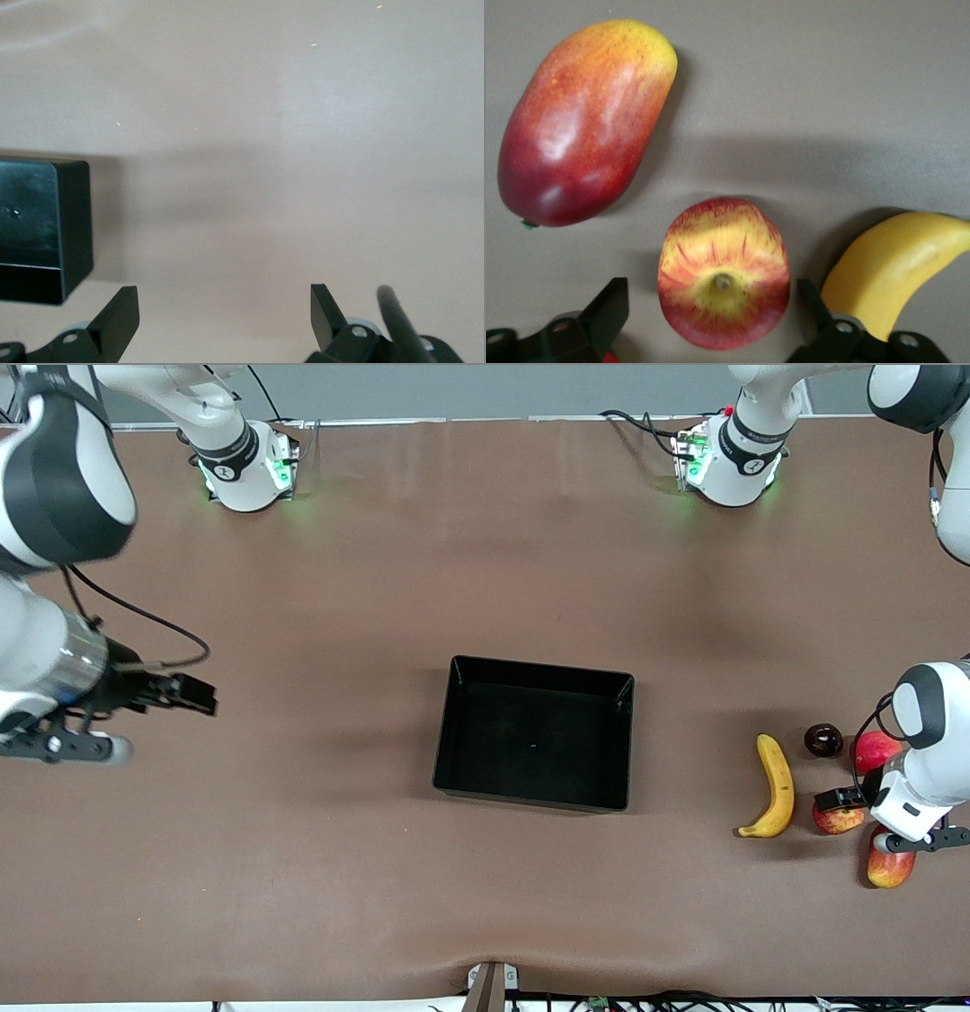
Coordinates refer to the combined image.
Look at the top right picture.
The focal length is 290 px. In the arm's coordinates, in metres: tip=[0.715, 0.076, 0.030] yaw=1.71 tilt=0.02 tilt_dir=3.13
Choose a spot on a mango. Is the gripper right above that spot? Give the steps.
Mango: pixel (581, 121)
Spot straight below the gripper: (712, 295)
Error right in the picture ≈ -0.056 m
Error up in the picture ≈ 0.094 m
Picture right, in the arm's axes = (cos(yaw), sin(yaw)) = (cos(1.71), sin(1.71)) = (-0.139, 0.990)
Picture up, in the arm's axes = (-sin(yaw), cos(yaw)) = (-0.990, -0.139)
Move = error right * picture right + error up * picture up = -0.056 * (-0.139, 0.990) + 0.094 * (-0.990, -0.139) = (-0.085, -0.069) m
Goal = tip + move = (0.715, 0.076) + (-0.085, -0.069) = (0.630, 0.007) m
Distance to move = sqrt((-0.085)^2 + (-0.069)^2) = 0.109 m
Lined up (within 0.02 m)? 0.109 >= 0.02, so no
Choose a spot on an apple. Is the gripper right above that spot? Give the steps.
Apple: pixel (723, 282)
Spot straight below the gripper: (712, 295)
Error right in the picture ≈ 0.007 m
Error up in the picture ≈ 0.018 m
Picture right, in the arm's axes = (cos(yaw), sin(yaw)) = (cos(1.71), sin(1.71)) = (-0.139, 0.990)
Picture up, in the arm's axes = (-sin(yaw), cos(yaw)) = (-0.990, -0.139)
Move = error right * picture right + error up * picture up = 0.007 * (-0.139, 0.990) + 0.018 * (-0.990, -0.139) = (-0.019, 0.004) m
Goal = tip + move = (0.715, 0.076) + (-0.019, 0.004) = (0.696, 0.080) m
Distance to move = sqrt((-0.019)^2 + 0.004^2) = 0.019 m
Lined up (within 0.02 m)? 0.019 < 0.02, so yes
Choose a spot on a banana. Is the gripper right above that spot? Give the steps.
Banana: pixel (894, 268)
Spot straight below the gripper: (712, 295)
Error right in the picture ≈ 0.100 m
Error up in the picture ≈ 0.014 m
Picture right, in the arm's axes = (cos(yaw), sin(yaw)) = (cos(1.71), sin(1.71)) = (-0.139, 0.990)
Picture up, in the arm's axes = (-sin(yaw), cos(yaw)) = (-0.990, -0.139)
Move = error right * picture right + error up * picture up = 0.100 * (-0.139, 0.990) + 0.014 * (-0.990, -0.139) = (-0.028, 0.097) m
Goal = tip + move = (0.715, 0.076) + (-0.028, 0.097) = (0.687, 0.173) m
Distance to move = sqrt((-0.028)^2 + 0.097^2) = 0.101 m
Lined up (within 0.02 m)? 0.101 >= 0.02, so no
